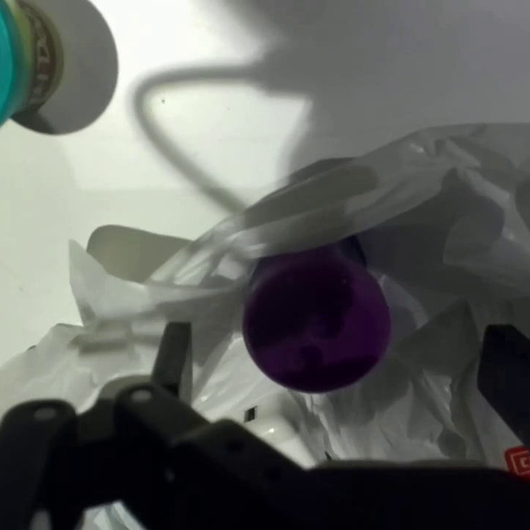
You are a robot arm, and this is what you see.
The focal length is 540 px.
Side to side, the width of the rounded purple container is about 44mm.
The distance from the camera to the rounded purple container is 160mm.
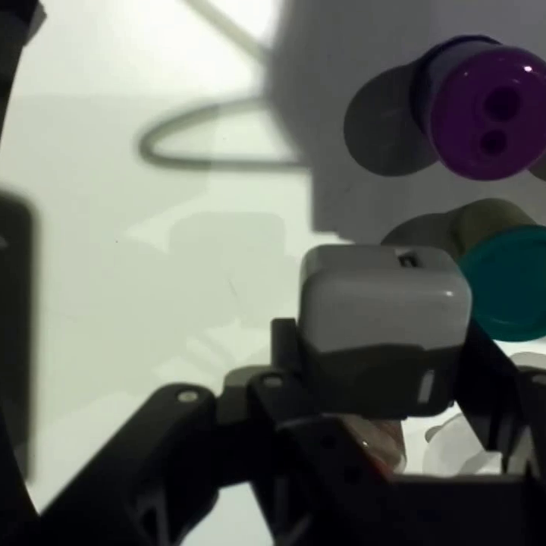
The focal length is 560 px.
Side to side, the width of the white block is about 46mm.
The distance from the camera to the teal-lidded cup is 225mm.
